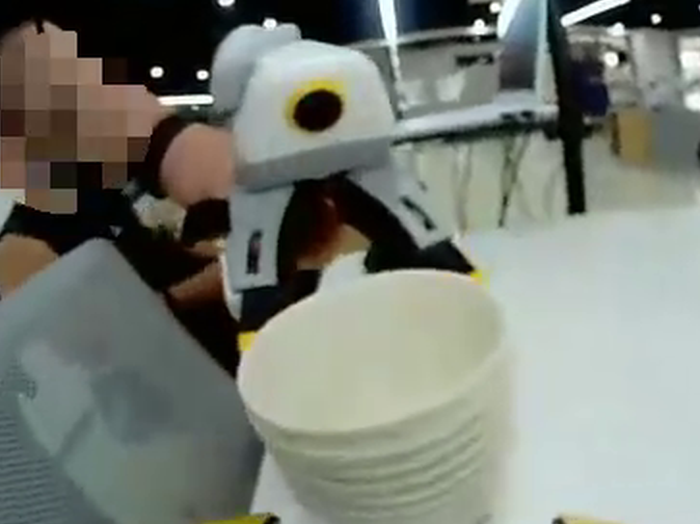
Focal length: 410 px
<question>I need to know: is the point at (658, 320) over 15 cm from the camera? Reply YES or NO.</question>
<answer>YES.</answer>
